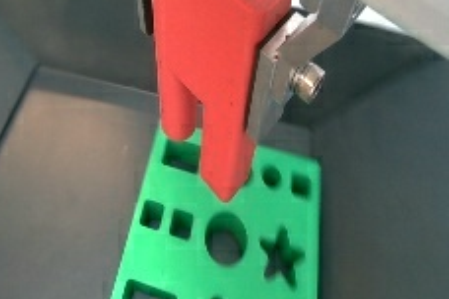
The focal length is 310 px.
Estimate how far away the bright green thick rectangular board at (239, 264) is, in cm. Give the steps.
Actual size ≈ 22.5 cm
Edge pixels: (128, 240), (315, 281)
Apparent size = √((315 - 128)² + (281 - 240)²) = 191 px
Distance from the camera = focal length · actual size / apparent size = 310 · 22.5 / 191 = 36.5 cm
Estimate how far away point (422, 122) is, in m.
0.369
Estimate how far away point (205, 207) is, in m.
0.396
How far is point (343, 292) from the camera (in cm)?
36.4
